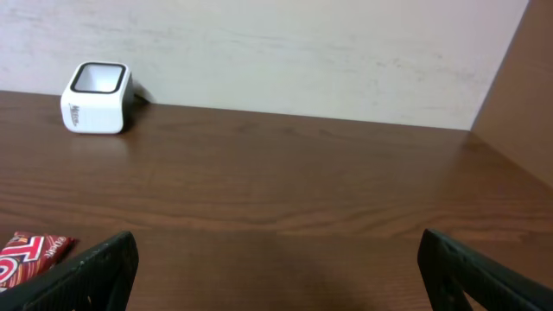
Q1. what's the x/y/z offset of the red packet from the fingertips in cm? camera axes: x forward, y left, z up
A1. [14.7, 21.1, -5.1]

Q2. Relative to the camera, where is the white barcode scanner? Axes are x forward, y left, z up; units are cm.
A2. [42.5, 26.8, 9.3]

